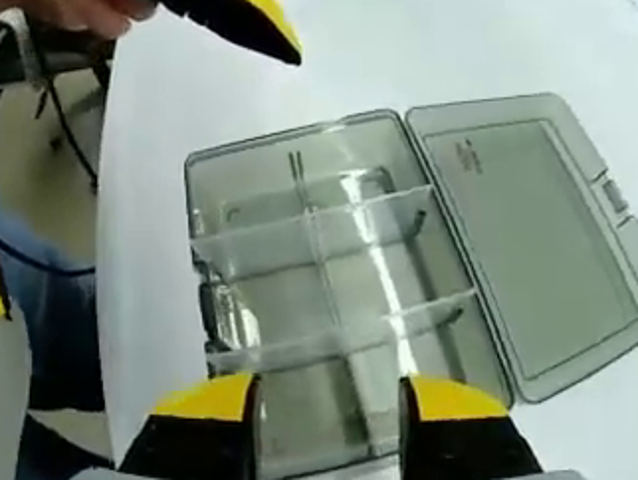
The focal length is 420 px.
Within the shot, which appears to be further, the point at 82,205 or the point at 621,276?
the point at 82,205

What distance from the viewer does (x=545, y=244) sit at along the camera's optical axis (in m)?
0.215

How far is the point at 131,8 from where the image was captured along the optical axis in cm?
16.1

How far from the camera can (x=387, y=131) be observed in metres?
0.222

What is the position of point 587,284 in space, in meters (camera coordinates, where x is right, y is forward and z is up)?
(0.151, 0.201, -0.030)

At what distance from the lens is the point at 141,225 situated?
0.808 ft

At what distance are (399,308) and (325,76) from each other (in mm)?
178

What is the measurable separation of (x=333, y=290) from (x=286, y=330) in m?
0.033

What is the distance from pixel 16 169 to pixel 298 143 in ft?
4.981

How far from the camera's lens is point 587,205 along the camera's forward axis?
0.221 metres

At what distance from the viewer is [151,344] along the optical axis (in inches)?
8.40

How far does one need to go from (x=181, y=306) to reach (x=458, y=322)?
0.480ft

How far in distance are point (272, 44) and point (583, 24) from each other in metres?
0.341

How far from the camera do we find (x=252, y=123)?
0.275m

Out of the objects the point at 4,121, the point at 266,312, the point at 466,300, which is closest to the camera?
the point at 466,300

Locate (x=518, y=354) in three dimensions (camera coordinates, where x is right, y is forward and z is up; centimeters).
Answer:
(9.9, 18.8, -5.9)

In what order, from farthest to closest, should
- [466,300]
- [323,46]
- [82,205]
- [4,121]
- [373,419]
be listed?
1. [4,121]
2. [82,205]
3. [323,46]
4. [373,419]
5. [466,300]

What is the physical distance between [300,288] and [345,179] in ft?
0.240

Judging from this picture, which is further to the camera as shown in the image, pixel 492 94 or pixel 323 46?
pixel 323 46

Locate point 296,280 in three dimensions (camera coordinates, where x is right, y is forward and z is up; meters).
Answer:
(-0.012, 0.226, -0.022)

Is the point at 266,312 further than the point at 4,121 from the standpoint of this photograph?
No

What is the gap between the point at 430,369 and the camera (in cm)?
20.0

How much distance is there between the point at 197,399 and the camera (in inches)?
3.66
